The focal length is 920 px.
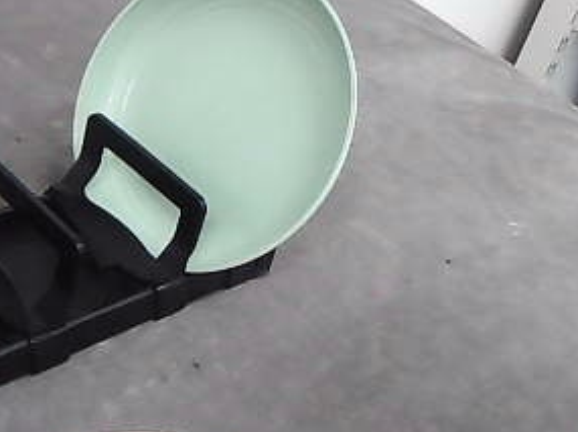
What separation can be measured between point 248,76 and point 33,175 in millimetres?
172

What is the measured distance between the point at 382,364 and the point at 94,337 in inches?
7.30

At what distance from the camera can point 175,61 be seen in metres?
0.628

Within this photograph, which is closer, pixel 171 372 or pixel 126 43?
pixel 171 372

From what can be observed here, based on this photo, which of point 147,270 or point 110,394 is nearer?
point 110,394

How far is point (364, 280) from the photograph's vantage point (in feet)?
2.163

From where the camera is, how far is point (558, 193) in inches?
33.45

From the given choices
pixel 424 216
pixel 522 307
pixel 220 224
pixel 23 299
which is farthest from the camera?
pixel 424 216

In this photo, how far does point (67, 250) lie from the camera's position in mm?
494

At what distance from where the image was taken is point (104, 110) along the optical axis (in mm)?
626

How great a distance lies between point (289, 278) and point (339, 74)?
14.6 cm

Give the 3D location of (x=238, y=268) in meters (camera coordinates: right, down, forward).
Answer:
(-0.033, 0.035, 0.604)

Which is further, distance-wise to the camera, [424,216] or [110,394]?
[424,216]

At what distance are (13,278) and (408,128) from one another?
1.456ft

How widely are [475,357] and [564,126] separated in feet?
1.412

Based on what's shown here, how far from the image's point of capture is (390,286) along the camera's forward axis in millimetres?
663

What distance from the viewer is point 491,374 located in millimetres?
614

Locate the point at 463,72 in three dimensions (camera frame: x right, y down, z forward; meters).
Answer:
(0.188, -0.154, 1.018)

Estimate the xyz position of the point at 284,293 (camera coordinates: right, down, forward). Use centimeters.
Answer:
(-0.3, 5.2, 62.4)

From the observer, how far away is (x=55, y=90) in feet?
2.486

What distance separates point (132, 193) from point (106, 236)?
3.7 centimetres

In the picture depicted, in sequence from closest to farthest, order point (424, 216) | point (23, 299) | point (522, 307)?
point (23, 299) → point (522, 307) → point (424, 216)

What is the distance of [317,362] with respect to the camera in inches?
22.69
